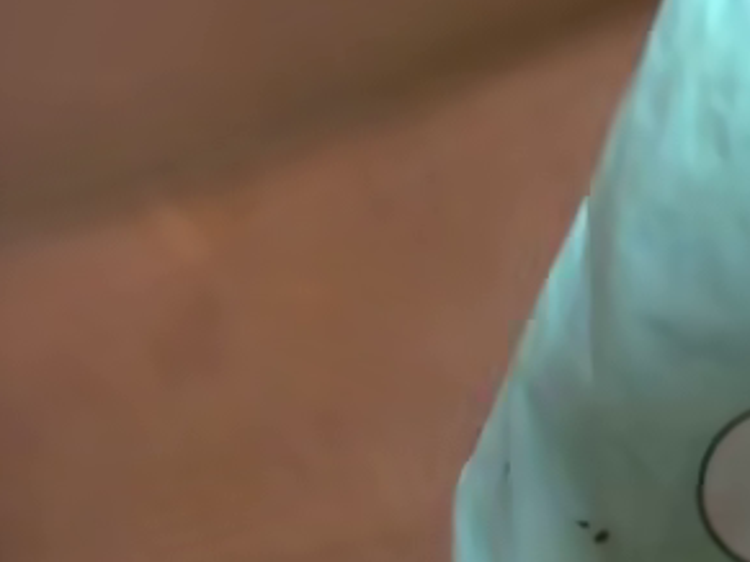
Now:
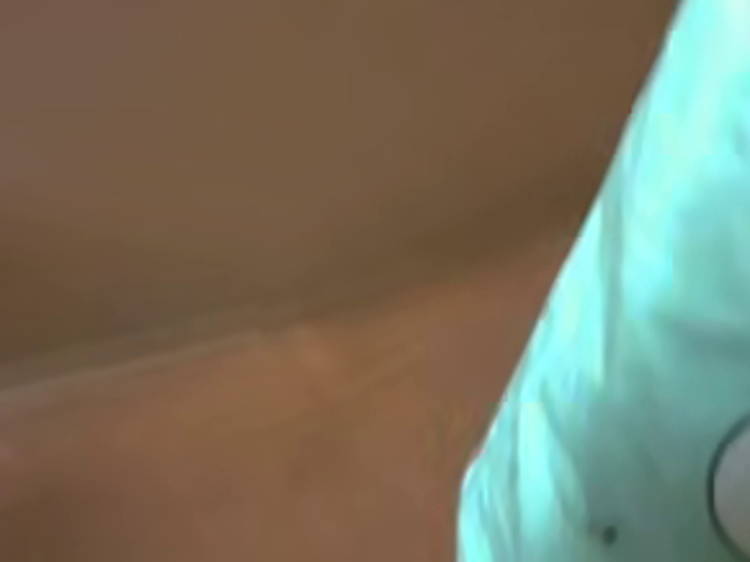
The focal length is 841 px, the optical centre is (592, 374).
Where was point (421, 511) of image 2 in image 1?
[313, 392]
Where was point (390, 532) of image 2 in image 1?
[281, 417]
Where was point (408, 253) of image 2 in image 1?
[275, 110]
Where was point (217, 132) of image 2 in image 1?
out of view
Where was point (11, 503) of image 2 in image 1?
out of view
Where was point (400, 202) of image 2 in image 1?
[258, 45]
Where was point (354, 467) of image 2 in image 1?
[235, 351]
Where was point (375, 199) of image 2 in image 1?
[227, 42]
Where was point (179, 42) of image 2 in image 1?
out of view
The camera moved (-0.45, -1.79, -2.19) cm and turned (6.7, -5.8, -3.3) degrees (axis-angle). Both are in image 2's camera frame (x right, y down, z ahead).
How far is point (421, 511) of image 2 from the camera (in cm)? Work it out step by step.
Match in image 1: (313, 392)
Lens distortion: small
With the camera's turn undone = (313, 392) rotated by (-6.7, 5.8, 3.3) degrees = (400, 476)
Disparity in y = 476 − 511 = -35 px
Pixels from centre = 476 − 374 = 102 px
Depth = (focal length × move down − pixels from centre × move ahead) / disparity = (841 × (-1.79) − 102 × (-2.19)) / (-35) = (-1505.39 − (-223.38)) / (-35) = -1282.01 / (-35) = 36.6 cm
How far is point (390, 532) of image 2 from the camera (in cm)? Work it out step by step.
Match in image 1: (281, 417)
Lens distortion: small
With the camera's turn undone = (281, 417) rotated by (-6.7, 5.8, 3.3) degrees = (367, 498)
Disparity in y = 498 − 532 = -34 px
Pixels from centre = 498 − 374 = 124 px
Depth = (focal length × move down − pixels from centre × move ahead) / disparity = (841 × (-1.79) − 124 × (-2.19)) / (-34) = (-1505.39 − (-271.56)) / (-34) = -1233.83 / (-34) = 36.3 cm
